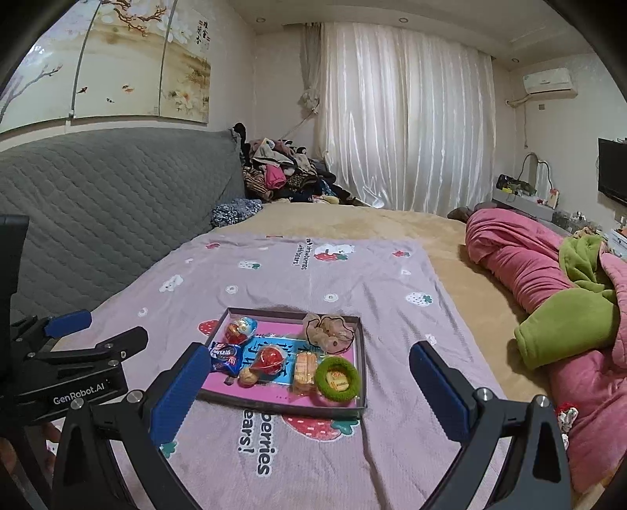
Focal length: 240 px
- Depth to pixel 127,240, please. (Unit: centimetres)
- Pixel 127,240 lies at roughly 70.0 centimetres from the camera.
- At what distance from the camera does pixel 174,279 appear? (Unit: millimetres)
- From where the picture was taken, pixel 174,279 is about 679 millimetres away.
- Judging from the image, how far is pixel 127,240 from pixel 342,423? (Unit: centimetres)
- As the crow flies, pixel 127,240 to pixel 342,423 is 90.2 centimetres.
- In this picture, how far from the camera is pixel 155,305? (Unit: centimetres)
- Relative to the camera, pixel 155,305 sits at a depth of 56.2 centimetres.
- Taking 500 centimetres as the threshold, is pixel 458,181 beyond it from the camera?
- No
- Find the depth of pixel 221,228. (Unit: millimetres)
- In this image, the depth of pixel 221,228 is roughly 1214 millimetres.
